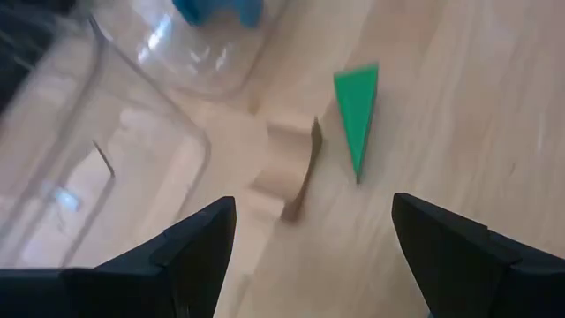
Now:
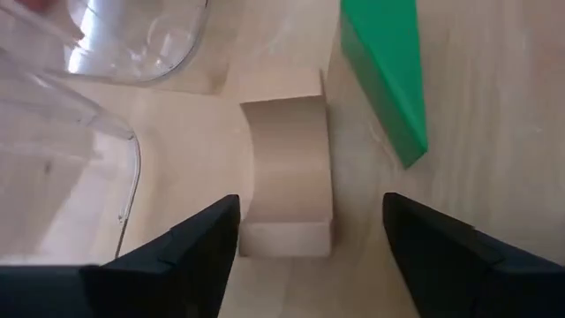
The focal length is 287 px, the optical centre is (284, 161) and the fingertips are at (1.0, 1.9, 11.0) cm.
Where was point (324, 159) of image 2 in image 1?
[305, 168]
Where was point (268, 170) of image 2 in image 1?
[271, 168]
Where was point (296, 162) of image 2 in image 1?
[287, 167]
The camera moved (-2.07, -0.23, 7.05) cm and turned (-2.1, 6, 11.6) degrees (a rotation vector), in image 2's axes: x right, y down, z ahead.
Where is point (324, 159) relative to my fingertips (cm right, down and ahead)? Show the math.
Match in image 1: (305, 168)
Lens distortion: small
With the camera's turn undone = (305, 168) rotated by (2.1, -6, -11.6) degrees = (275, 156)
Disparity in x = 275 − 324 = -49 px
Pixels from centre = 275 − 284 = -9 px
Depth = (focal length × move right − pixels from centre × move ahead) / disparity = (287 × (-2.07) − (-9) × 7.05) / (-49) = (-594.09 − (-63.45)) / (-49) = -530.64 / (-49) = 10.8 cm
Right of the camera = (x − centre x) × depth / focal length = (324 − 284) × 10.8 / 287 = 1.5 cm
Down from the camera = (y − centre y) × depth / focal length = (159 − 161) × 10.8 / 287 = -0.1 cm
From the fingertips = (right, down, depth) − fingertips = (1.5, -0.1, 10.8) − (1.0, 1.9, 11.0) = (0.5, -2.0, -0.2) cm
Would closing now pinch that exact spot? no
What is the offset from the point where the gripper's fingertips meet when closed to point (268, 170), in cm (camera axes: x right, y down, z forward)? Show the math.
Match in image 1: (271, 168)
Lens distortion: small
With the camera's turn undone = (271, 168) rotated by (2.1, -6, -11.6) degrees = (241, 163)
Disparity in x = 241 − 268 = -27 px
Pixels from centre = 241 − 284 = -43 px
Depth = (focal length × move right − pixels from centre × move ahead) / disparity = (287 × (-2.07) − (-43) × 7.05) / (-27) = (-594.09 − (-303.15)) / (-27) = -290.94 / (-27) = 10.8 cm
Right of the camera = (x − centre x) × depth / focal length = (268 − 284) × 10.8 / 287 = -0.6 cm
Down from the camera = (y − centre y) × depth / focal length = (170 − 161) × 10.8 / 287 = 0.3 cm
From the fingertips = (right, down, depth) − fingertips = (-0.6, 0.3, 10.8) − (1.0, 1.9, 11.0) = (-1.6, -1.6, -0.2) cm
Would closing now pinch that exact spot? maybe
